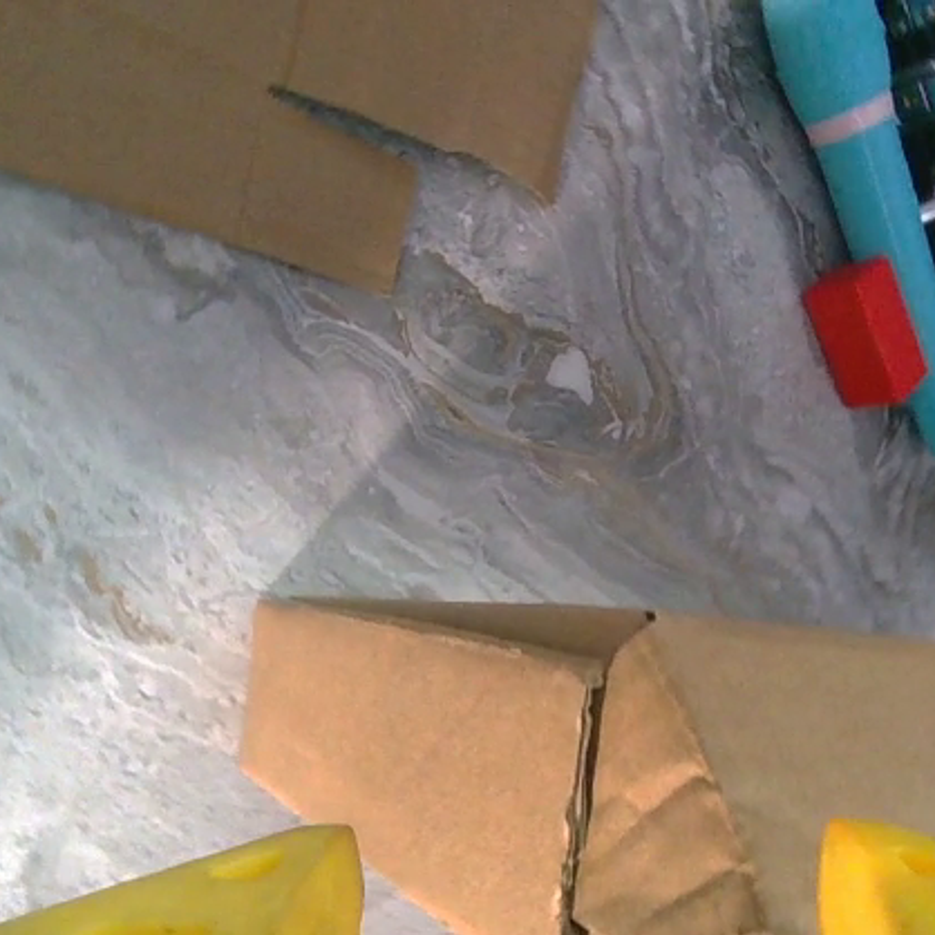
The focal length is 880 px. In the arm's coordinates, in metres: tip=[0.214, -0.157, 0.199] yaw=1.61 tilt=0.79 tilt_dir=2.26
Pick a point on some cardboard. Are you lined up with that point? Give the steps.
Cardboard: at (602, 792)
Where the gripper would land if lowered straight down: (163, 667)
Error right in the image: about 0.024 m
Error up in the image: about -0.002 m
Image right, in the arm's axes = (cos(yaw), sin(yaw)) = (cos(1.61), sin(1.61)) = (-0.039, 0.999)
Image up, in the arm's axes = (-sin(yaw), cos(yaw)) = (-0.999, -0.039)
Move = error right * image right + error up * image up = 0.024 * (-0.039, 0.999) + (-0.002) * (-0.999, -0.039) = (0.001, 0.024) m
Goal = tip + move = (0.214, -0.157) + (0.001, 0.024) = (0.215, -0.133) m
Distance to move = sqrt(0.001^2 + 0.024^2) = 0.024 m
Lined up (within 0.02 m)? 0.024 >= 0.02, so no
